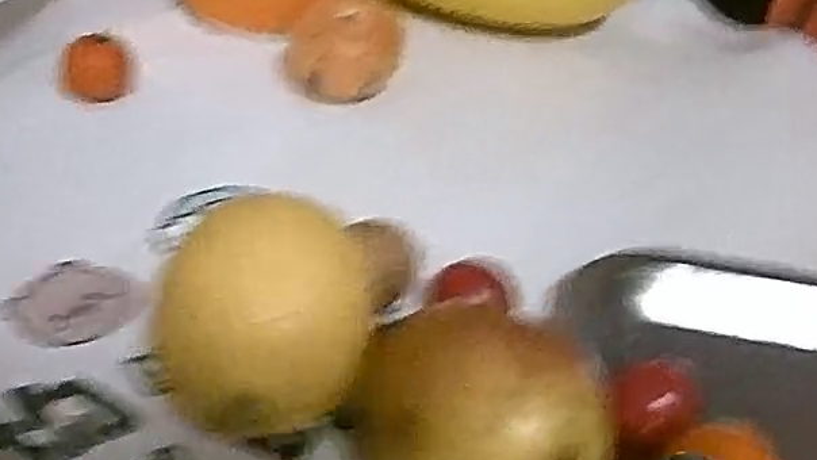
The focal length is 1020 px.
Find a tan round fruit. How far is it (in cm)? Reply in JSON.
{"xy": [264, 302], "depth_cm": 22.4}
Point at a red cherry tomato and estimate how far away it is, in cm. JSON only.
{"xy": [655, 394], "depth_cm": 25.5}
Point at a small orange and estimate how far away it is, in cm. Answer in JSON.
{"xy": [754, 448], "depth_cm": 22.1}
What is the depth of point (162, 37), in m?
0.451
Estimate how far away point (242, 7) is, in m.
0.454
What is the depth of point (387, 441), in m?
0.214
